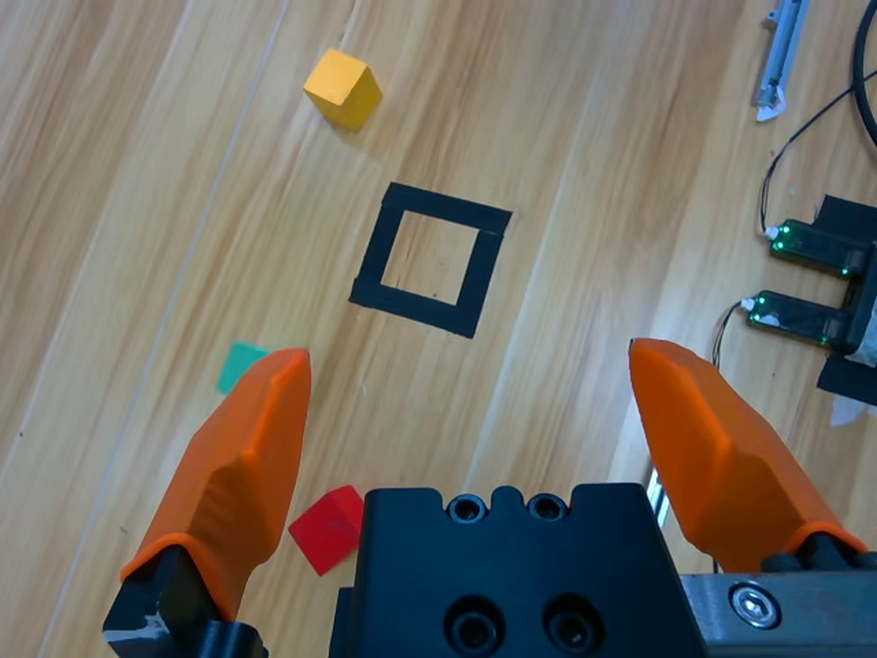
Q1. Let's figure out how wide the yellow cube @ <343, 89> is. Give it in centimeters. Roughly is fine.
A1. Approximately 5 cm.

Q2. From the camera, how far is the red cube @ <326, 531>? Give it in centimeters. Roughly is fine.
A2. About 36 cm.

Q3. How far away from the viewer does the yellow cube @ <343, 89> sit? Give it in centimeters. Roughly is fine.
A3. About 41 cm.

